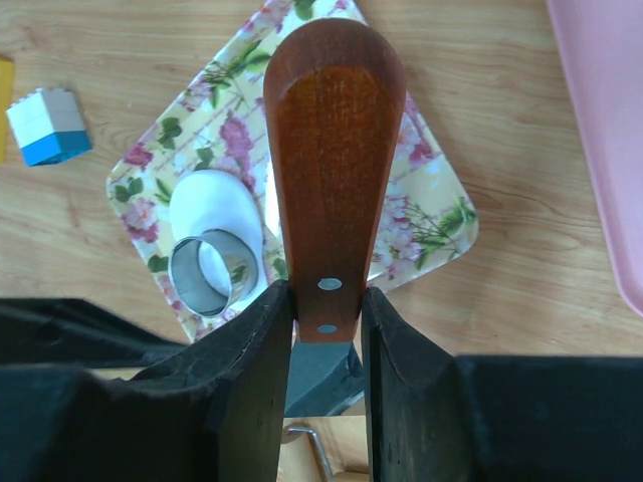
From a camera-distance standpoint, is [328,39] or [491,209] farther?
[491,209]

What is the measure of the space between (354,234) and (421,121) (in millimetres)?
186

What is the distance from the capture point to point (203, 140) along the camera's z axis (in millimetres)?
366

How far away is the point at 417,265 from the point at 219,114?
7.82 inches

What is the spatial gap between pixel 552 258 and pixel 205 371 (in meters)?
0.247

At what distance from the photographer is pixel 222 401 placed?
0.203ft

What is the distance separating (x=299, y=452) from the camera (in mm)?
382

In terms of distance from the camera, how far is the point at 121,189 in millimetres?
427

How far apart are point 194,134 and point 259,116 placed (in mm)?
71

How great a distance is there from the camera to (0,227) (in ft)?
1.870

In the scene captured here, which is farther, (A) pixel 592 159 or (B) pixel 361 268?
(A) pixel 592 159

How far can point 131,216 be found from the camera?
426 millimetres

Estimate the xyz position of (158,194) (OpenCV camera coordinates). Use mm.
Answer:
(-152, -44, 410)

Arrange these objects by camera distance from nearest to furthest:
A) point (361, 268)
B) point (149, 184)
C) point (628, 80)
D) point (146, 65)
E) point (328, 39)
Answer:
1. point (328, 39)
2. point (361, 268)
3. point (628, 80)
4. point (146, 65)
5. point (149, 184)

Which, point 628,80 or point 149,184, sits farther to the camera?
point 149,184

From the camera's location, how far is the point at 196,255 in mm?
395

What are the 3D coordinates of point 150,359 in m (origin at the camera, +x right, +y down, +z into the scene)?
(-0.073, 0.051, 0.188)

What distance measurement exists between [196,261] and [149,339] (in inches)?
7.47

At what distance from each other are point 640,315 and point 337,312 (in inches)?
8.21

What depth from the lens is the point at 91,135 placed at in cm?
43.7

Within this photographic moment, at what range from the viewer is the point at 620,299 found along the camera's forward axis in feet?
0.815

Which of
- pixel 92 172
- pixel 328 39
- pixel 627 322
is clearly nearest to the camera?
pixel 328 39

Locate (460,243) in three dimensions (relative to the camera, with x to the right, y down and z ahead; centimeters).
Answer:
(9.1, 0.2, 27.5)
